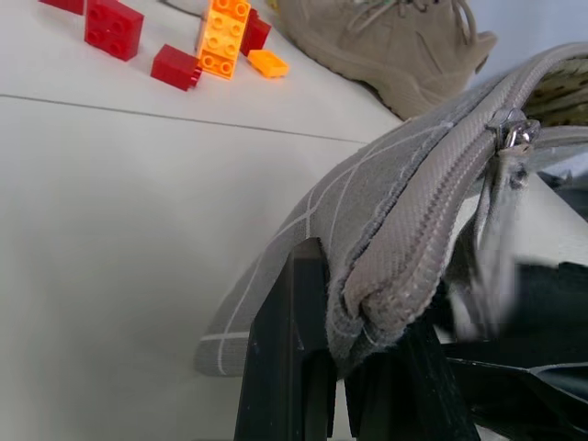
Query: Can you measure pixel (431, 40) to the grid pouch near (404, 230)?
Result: ~17.0 inches
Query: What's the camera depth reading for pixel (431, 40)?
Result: ~16.1 inches
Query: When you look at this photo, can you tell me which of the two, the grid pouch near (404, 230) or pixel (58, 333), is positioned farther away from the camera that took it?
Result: pixel (58, 333)
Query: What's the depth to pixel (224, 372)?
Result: ~5.1 inches
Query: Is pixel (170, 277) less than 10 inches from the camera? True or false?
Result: true
